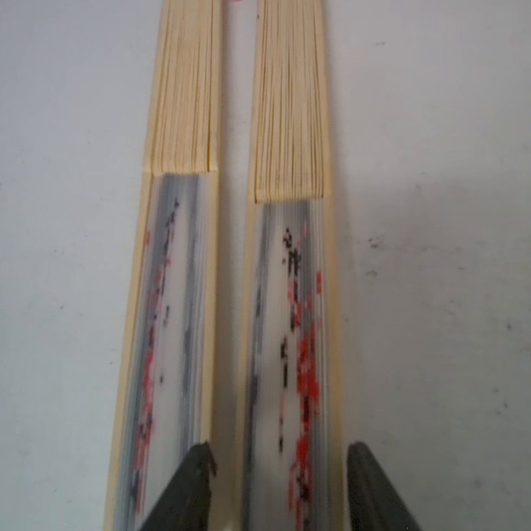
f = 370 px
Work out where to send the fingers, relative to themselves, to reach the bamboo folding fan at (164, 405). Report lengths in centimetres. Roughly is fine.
left: 3; up: 0; forward: 2
